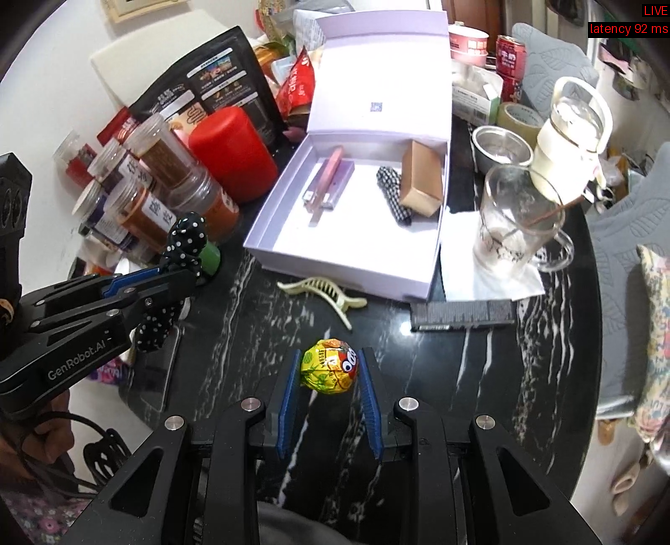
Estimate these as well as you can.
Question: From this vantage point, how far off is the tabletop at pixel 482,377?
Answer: ~22.4 centimetres

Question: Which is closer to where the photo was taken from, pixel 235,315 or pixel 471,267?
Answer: pixel 471,267

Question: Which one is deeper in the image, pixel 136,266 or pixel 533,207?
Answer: pixel 136,266

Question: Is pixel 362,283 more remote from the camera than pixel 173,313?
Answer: yes

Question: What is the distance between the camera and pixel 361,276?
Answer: ~26.0 centimetres

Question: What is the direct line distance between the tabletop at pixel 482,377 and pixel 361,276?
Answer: ~16.9 centimetres

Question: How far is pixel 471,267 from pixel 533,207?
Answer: ~10.4 centimetres

